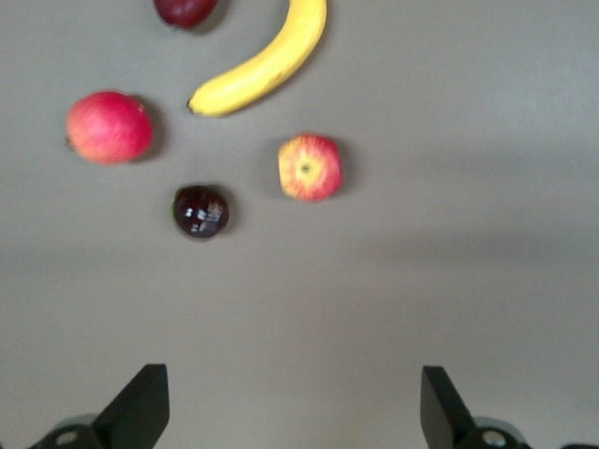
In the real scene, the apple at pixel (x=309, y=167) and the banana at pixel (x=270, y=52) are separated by 12.1 centimeters, point to point.
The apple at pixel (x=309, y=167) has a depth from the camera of 42.5 centimeters.
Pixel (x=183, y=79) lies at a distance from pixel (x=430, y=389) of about 43.8 centimeters.
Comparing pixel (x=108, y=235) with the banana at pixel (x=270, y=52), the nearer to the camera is the banana at pixel (x=270, y=52).
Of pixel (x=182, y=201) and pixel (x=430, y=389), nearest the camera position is pixel (x=430, y=389).
